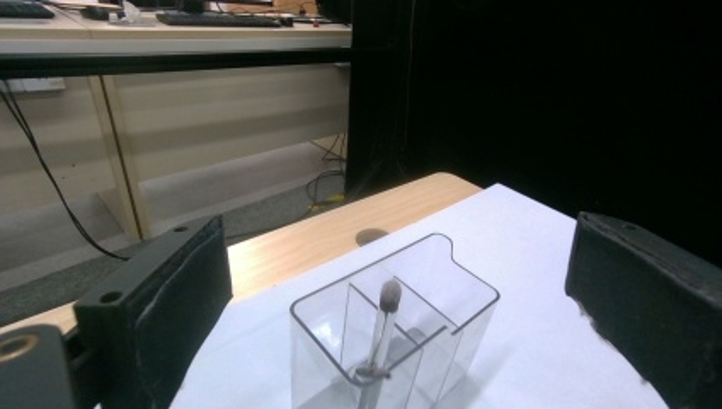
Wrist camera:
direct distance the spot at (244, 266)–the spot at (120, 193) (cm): 110.4
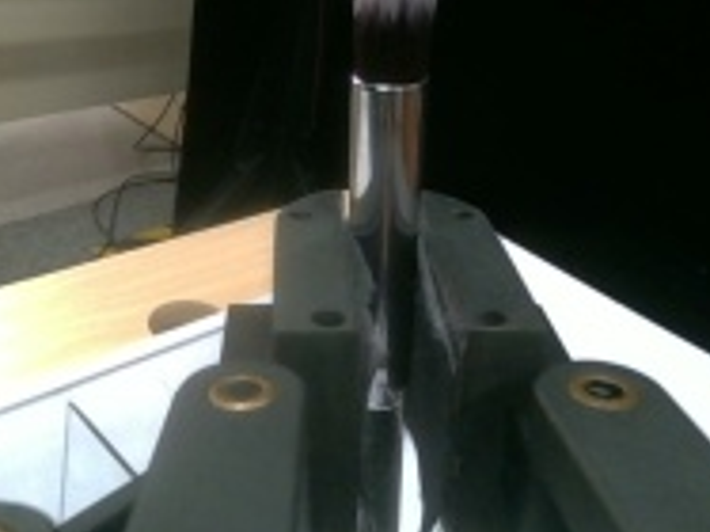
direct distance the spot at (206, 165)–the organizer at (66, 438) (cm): 126.1
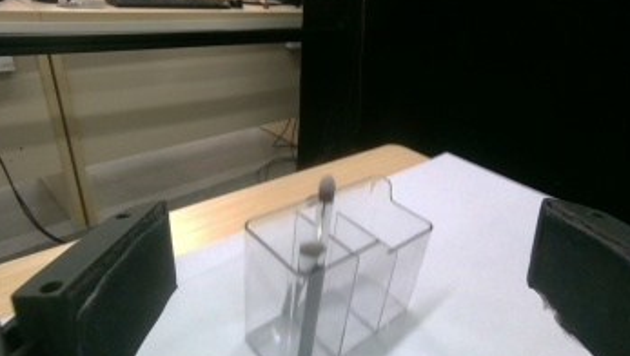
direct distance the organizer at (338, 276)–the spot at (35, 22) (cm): 119.2
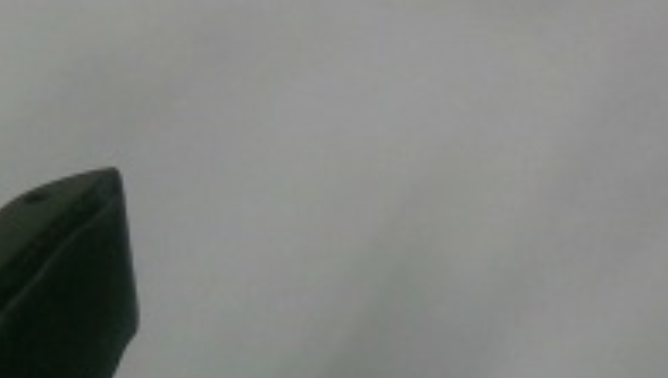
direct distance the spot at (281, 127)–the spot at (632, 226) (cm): 10.0
